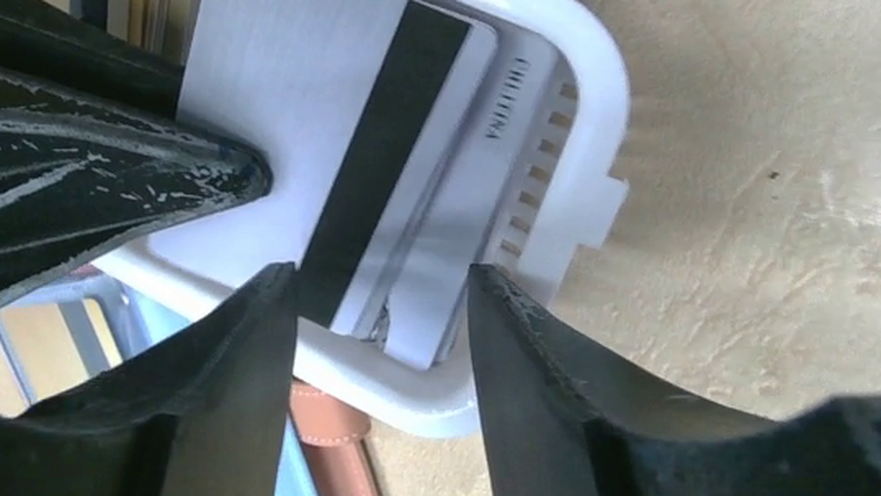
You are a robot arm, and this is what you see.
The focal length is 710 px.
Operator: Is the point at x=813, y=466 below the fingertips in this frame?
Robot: Yes.
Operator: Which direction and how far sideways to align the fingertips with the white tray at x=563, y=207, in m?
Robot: 0.035 m right to line up with the white tray.
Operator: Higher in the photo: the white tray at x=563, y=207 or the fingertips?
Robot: In the photo, the white tray at x=563, y=207 appears higher than the fingertips.
